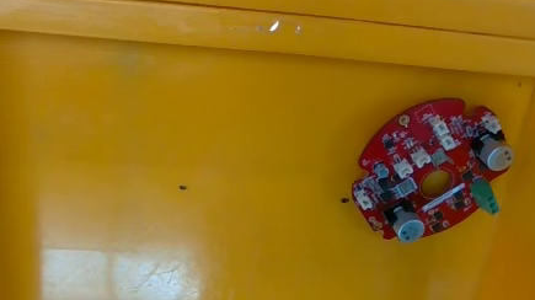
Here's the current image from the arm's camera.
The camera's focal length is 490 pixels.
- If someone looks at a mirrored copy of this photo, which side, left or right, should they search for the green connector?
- left
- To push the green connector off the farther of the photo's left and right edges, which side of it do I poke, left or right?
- right
